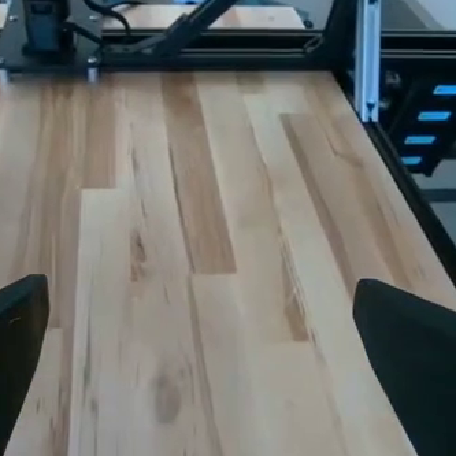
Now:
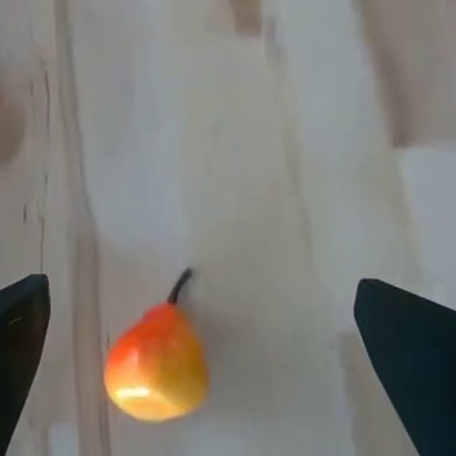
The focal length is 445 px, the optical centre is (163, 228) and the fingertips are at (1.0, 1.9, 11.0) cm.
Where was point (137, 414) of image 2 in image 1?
out of view
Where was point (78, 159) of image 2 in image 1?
[212, 420]
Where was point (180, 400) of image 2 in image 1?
out of view
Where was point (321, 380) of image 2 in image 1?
out of view
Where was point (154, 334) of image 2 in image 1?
out of view
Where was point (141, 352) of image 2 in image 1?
out of view
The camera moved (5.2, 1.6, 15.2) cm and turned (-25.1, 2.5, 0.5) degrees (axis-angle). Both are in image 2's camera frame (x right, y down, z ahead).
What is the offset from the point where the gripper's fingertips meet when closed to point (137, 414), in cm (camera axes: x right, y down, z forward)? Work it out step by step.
In image 1: out of view, so can't triangulate
Estimated depth ≈ 13.1 cm
Right of the camera = (x - centre x) * depth / focal length = (137 - 163) * 13.1 / 445 = -0.8 cm
Down from the camera = (y - centre y) * depth / focal length = (414 - 228) * 13.1 / 445 = 5.5 cm
Offset = (right, down, depth) - fingertips = (-0.8, 5.5, 13.1) - (1.0, 1.9, 11.0) = (-1.8, 3.6, 2.1) cm
Would the fingertips close on that exact spot? no
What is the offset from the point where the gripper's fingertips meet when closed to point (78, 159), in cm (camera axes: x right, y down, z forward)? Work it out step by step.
In image 1: (212, 420)
Lens distortion: small
Corrected for the turn = (212, 420) rotated by (25.1, -2.5, -0.5) degrees = (190, 214)
Shift in x = 190 - 78 = 112 px
Pixels from centre = 190 - 163 = 27 px
Depth = (focal length * move right - pixels from centre * move ahead) / shift = (445 * 5.2 - 27 * 15.2) / 112 = (2314 - 410.4) / 112 = 1903.6 / 112 = 17.0 cm
Right of the camera = (x - centre x) * depth / focal length = (78 - 163) * 17.0 / 445 = -3.2 cm
Down from the camera = (y - centre y) * depth / focal length = (159 - 228) * 17.0 / 445 = -2.6 cm
Offset = (right, down, depth) - fingertips = (-3.2, -2.6, 17.0) - (1.0, 1.9, 11.0) = (-4.2, -4.5, 6.0) cm
Would the fingertips close on that exact spot? no
